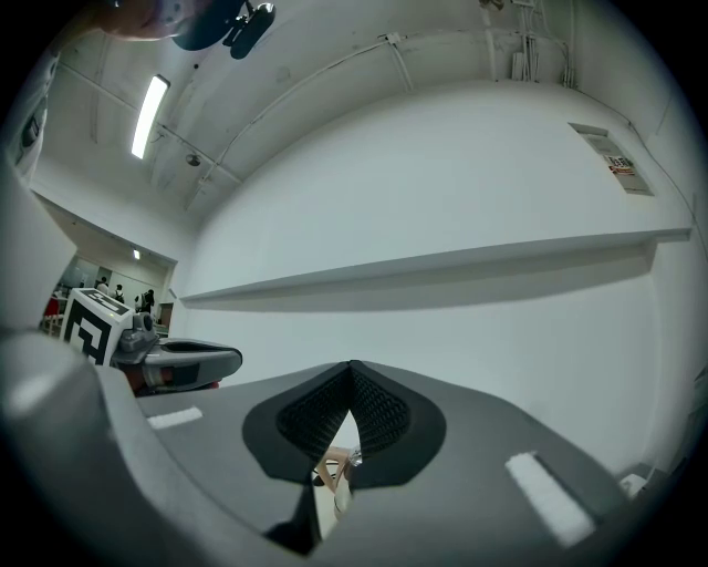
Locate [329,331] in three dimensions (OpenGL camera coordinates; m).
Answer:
(-0.121, -0.237, -0.760)

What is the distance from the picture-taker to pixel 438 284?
2.014ft

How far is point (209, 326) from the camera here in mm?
1382

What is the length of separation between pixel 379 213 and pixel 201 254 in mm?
2344

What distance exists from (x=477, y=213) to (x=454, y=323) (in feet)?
1.297

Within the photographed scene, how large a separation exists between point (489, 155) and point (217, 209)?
3.110 metres

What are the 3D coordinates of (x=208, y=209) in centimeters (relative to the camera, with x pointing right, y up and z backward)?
(-245.9, 119.9, -215.0)

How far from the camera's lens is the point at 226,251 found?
1257 mm

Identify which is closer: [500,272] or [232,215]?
[500,272]

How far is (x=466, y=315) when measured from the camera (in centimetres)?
53.7

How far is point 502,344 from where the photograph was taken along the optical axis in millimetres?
446

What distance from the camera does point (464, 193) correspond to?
1.655 feet

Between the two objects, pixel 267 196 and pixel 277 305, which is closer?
pixel 277 305

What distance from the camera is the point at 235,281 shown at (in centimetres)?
100.6

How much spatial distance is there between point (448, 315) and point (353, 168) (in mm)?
848

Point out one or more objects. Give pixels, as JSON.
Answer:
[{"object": "kettle", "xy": [337, 471]}]

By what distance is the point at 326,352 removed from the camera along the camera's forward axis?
730 mm

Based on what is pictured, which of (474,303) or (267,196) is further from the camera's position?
(267,196)
